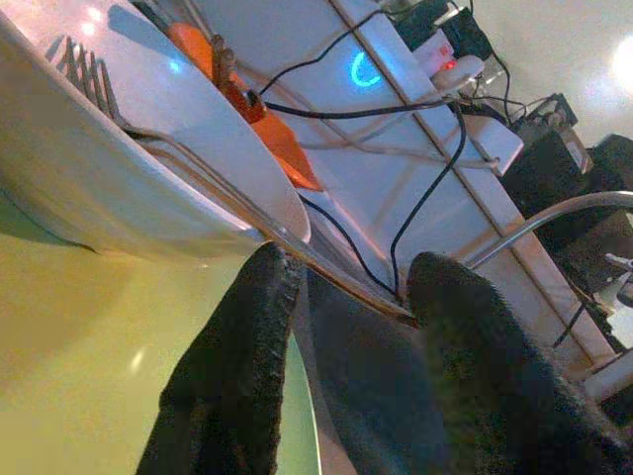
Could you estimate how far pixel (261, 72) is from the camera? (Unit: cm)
Maybe 47.6 centimetres.
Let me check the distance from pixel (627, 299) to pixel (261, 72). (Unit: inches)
The distance is about 18.3 inches.
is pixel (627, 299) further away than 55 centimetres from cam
No.
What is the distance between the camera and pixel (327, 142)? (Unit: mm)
I'd estimate 543 millimetres.
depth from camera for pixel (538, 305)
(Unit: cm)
Close to 65.7 centimetres.
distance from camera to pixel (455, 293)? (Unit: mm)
It's about 80 millimetres away.
